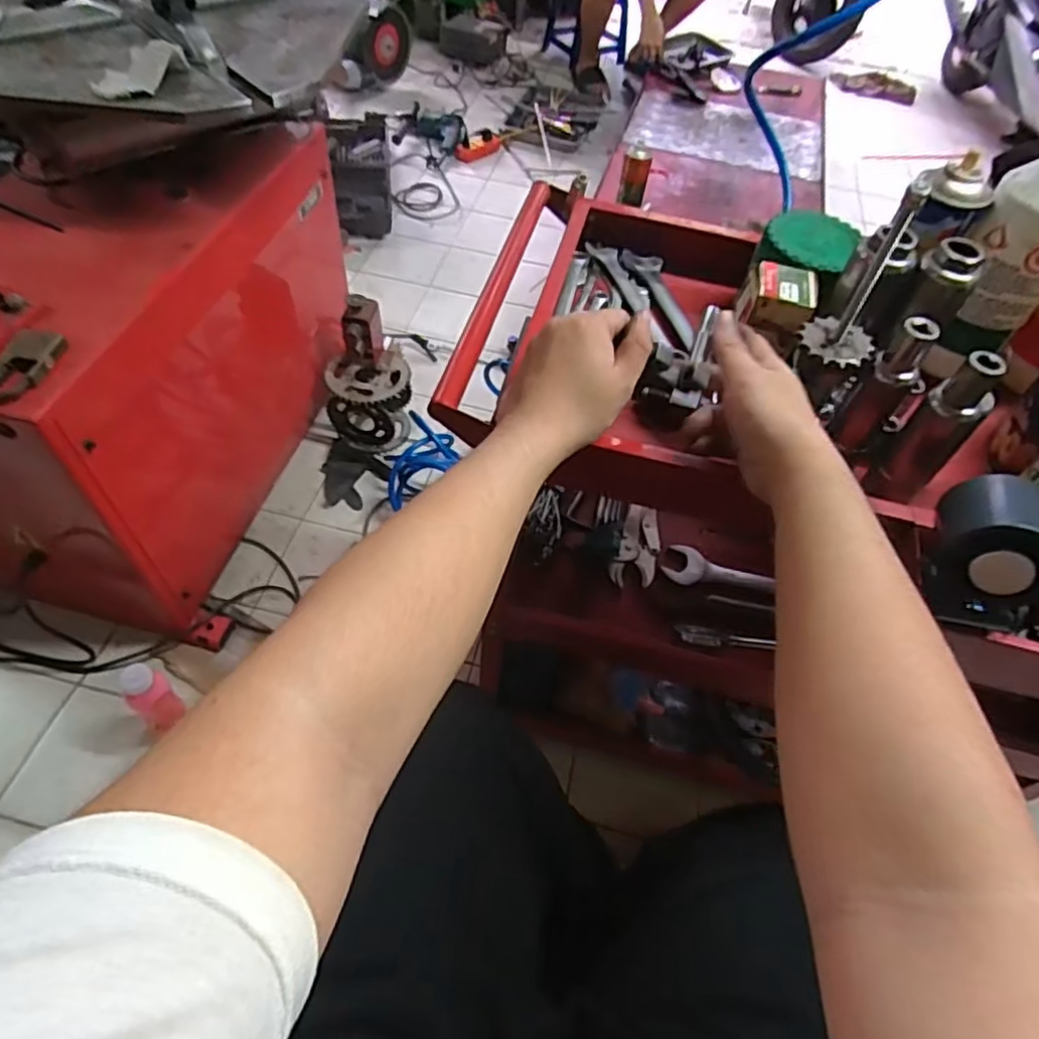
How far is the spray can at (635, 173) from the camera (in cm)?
156.0
